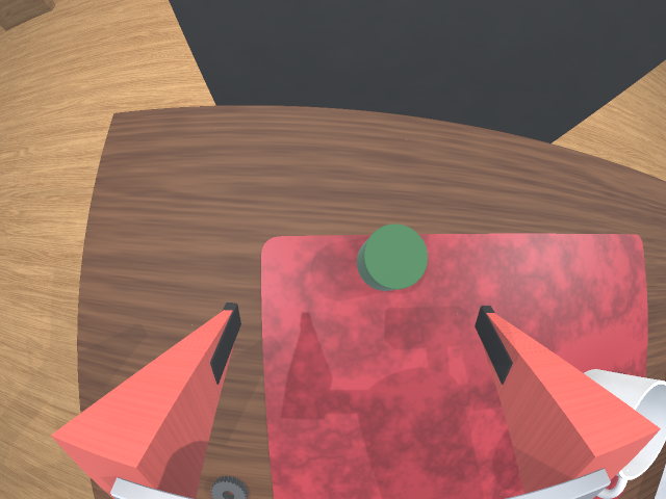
Input: Find the distance between the cylinder @ 392,258 and the camera. (Unit: inches) Tell me briefly.
Output: 8.6 inches from the camera.
Input: What's the front-to-back distance from the gear @ 230,487 to the point at 527,78, relative to the camera (inches)? Tell me briefly.
Output: 9.4 inches behind.
Input: Looking at this photo, what's the depth of the point at 168,120 (inches)? Answer in a sentence.
Output: The point at 168,120 sits about 10.6 inches away.
Input: What's the 3D distance the gear @ 230,487 to the point at 527,78 (inches)? Answer in a sentence.
Output: I get 27.0 inches.
Input: i need the depth for the point at 55,79
(Unit: inches) Tell me briefly.
Output: Somewhere near 48.5 inches.
Input: Seen from the camera, which is farther off, the point at 355,57 or the point at 238,209? Answer in a sentence.
Output: It's the point at 355,57.
